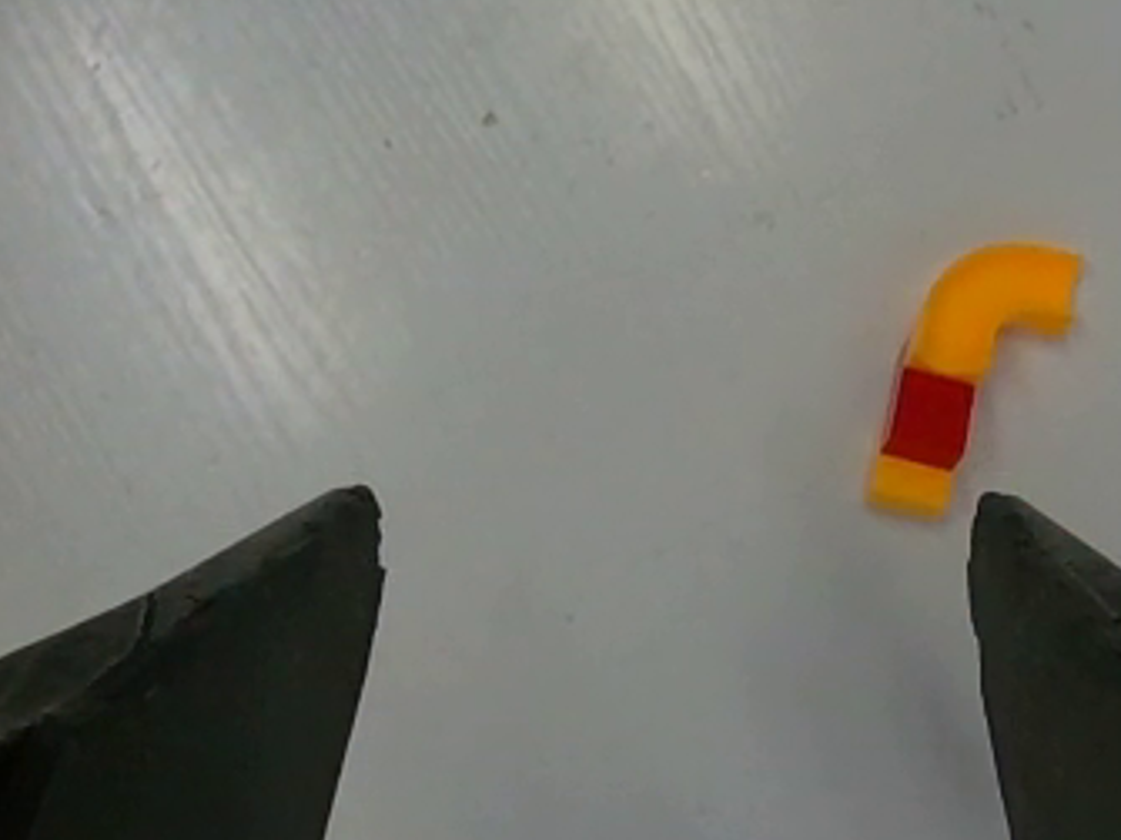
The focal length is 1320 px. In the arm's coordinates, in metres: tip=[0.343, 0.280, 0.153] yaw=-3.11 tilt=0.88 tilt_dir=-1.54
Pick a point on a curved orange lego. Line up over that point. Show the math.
Curved orange lego: pixel (1005, 286)
Where the gripper would land: (696, 448)
Gap right in the image ≈ 0.064 m
Gap up in the image ≈ 0.035 m
Image right, in the arm's axes = (cos(yaw), sin(yaw)) = (cos(-3.11), sin(-3.11)) = (-1.000, -0.032)
Image up, in the arm's axes = (-sin(yaw), cos(yaw)) = (0.032, -1.000)
Move = gap right × image right + gap up × image up = 0.064 × (-1.000, -0.032) + 0.035 × (0.032, -1.000) = (-0.063, -0.037) m
Goal = tip + move = (0.343, 0.280) + (-0.063, -0.037) = (0.280, 0.243) m
Length of the move = √((-0.063)² + (-0.037)²) = 0.073 m
Lined up before moving (within 0.02 m)? 0.073 ≥ 0.02, so no
